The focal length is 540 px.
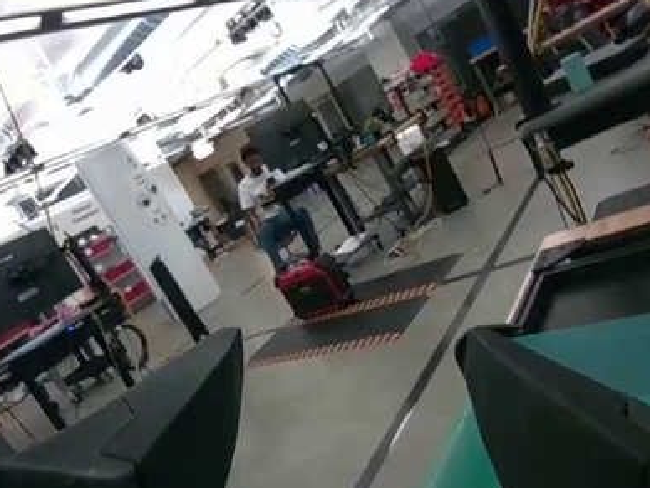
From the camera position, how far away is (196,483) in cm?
7.4

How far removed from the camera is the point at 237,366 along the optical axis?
95 millimetres

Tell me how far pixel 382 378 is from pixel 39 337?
1776 millimetres

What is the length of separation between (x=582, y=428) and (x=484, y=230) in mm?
3661

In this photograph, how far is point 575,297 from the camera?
619 mm

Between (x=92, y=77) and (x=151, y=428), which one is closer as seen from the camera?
(x=151, y=428)

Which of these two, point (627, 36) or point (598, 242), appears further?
point (627, 36)

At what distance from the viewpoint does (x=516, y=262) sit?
286.1 cm

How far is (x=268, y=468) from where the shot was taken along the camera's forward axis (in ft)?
7.506

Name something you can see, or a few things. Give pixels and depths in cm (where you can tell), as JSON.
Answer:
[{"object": "person", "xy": [267, 202]}, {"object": "black-and-yellow hazard strip", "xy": [337, 314], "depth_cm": 360.9}]

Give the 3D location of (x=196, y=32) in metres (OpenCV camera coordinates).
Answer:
(-1.132, -1.859, 4.776)

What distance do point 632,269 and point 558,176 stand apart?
0.498 m

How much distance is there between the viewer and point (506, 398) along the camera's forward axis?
0.291 ft

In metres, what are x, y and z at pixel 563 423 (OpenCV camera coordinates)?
(0.032, 0.024, 0.073)

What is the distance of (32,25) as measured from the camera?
8.816 ft

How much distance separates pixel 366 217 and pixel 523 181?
4.201 ft

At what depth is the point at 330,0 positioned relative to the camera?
15.804 feet
